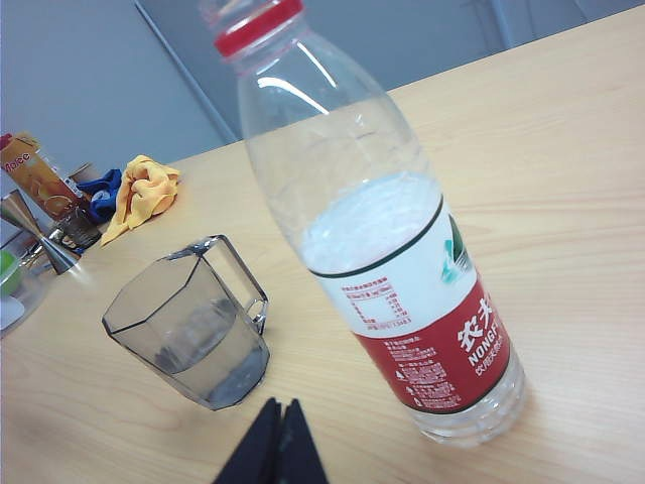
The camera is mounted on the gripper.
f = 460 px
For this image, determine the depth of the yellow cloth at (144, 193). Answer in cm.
Depth: 83.5 centimetres.
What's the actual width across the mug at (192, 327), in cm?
About 12.2 centimetres.
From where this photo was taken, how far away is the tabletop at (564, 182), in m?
Maybe 0.347 metres.
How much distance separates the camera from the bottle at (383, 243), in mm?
Somewhere near 160 millimetres.
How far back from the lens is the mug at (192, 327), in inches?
Looks like 11.8 inches.
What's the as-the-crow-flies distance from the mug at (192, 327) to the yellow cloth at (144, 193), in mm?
About 605 millimetres.
